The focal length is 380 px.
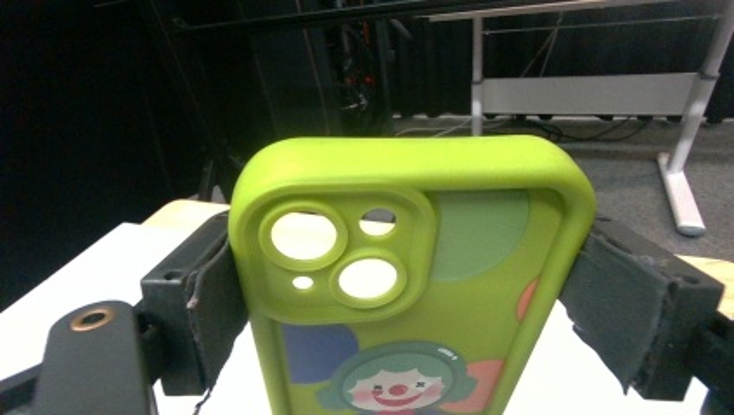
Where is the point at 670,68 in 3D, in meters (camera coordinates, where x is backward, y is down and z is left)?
(-1.586, -0.588, -1.293)

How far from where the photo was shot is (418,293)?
81 millimetres

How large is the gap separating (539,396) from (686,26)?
187.2 cm

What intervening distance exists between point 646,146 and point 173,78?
2010mm

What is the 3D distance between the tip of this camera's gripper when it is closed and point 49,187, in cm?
129.6

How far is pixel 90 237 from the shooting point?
117.6 centimetres

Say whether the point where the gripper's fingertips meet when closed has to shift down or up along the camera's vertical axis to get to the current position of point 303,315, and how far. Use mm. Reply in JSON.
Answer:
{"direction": "down", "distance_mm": 18}

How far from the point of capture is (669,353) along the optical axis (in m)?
0.066

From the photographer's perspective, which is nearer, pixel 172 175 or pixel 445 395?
pixel 445 395

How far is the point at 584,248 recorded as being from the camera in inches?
3.18

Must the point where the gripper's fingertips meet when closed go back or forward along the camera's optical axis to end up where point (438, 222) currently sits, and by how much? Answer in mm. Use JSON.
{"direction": "back", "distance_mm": 37}

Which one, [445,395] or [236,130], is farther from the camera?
[236,130]

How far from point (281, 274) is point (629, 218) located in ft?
5.261

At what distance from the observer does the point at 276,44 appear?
128.7cm

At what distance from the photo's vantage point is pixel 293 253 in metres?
0.482

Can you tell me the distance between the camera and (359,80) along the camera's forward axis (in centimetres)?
201.2

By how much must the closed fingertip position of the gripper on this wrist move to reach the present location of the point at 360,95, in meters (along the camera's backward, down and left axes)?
(-1.821, -0.576, 0.037)

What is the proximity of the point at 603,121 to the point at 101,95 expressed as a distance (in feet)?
7.152

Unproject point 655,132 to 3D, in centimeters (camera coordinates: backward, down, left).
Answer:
(-176.9, -35.2, -136.9)

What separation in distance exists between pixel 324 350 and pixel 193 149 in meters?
1.636

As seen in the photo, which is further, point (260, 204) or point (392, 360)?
point (392, 360)

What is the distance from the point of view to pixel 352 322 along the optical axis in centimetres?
8.8

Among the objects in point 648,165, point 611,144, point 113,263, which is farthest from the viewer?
point 611,144

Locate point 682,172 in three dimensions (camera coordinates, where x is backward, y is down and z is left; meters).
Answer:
(-1.511, -0.140, -1.282)

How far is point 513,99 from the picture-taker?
1.559 metres

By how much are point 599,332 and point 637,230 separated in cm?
152.3

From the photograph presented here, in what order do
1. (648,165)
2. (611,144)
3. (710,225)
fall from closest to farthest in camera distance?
(710,225) → (648,165) → (611,144)
